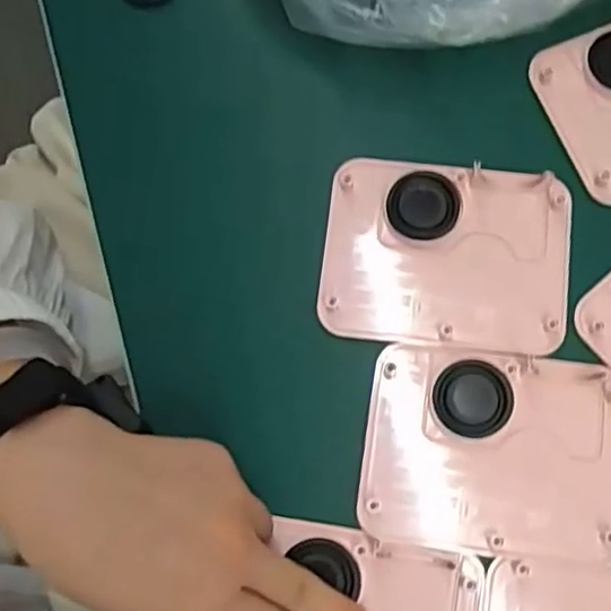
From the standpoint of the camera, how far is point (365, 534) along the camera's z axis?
0.340 metres

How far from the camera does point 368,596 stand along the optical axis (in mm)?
334

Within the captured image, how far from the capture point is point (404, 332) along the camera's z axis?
0.364 meters

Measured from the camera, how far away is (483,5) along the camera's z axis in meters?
0.380

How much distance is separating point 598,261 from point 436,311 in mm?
88

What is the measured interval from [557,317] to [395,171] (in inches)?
4.51

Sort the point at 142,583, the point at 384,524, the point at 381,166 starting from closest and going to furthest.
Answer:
the point at 142,583 → the point at 384,524 → the point at 381,166

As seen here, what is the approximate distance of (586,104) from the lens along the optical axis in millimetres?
387

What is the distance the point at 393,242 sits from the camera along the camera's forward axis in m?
0.374

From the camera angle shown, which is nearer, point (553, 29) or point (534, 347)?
point (534, 347)

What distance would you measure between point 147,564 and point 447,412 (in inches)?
6.11

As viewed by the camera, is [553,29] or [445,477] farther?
[553,29]

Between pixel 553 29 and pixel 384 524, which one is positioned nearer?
pixel 384 524

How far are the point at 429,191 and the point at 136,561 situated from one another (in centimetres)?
22.7

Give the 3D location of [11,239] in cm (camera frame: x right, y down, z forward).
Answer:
(-13.1, -2.9, 34.1)

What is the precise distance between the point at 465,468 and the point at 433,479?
1.7cm

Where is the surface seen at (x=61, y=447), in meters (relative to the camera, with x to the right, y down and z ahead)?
(-0.092, 0.054, 0.283)

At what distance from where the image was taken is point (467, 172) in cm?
38.0

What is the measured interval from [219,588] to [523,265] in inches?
8.35

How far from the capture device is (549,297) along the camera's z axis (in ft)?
1.175

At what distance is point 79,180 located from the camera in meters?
0.533

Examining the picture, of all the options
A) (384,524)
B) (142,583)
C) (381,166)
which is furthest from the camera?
(381,166)

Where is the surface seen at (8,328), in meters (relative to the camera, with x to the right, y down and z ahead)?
(-0.125, 0.010, 0.320)
